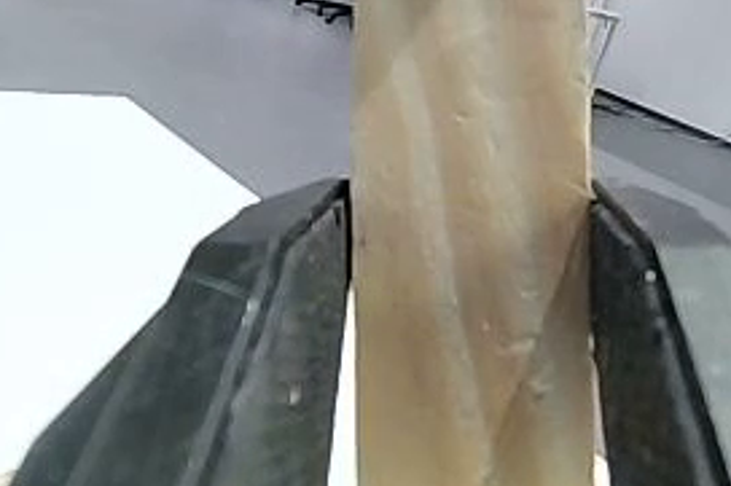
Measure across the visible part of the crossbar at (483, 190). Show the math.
Real size: about 2.8 cm
Opposite edges: (352, 192), (588, 189)
Size in the image = sqrt((588 - 352)^2 + (192 - 189)^2) = 236 px
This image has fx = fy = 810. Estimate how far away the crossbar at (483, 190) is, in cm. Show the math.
Distance = focal length * real size / size in the image = 810 * 2.8 / 236 = 9.6 cm
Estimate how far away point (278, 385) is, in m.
0.069
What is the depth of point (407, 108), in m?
0.097
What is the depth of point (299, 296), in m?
0.078
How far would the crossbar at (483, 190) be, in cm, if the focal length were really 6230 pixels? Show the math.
Distance = focal length * real size / size in the image = 6230 * 2.8 / 236 = 73.9 cm
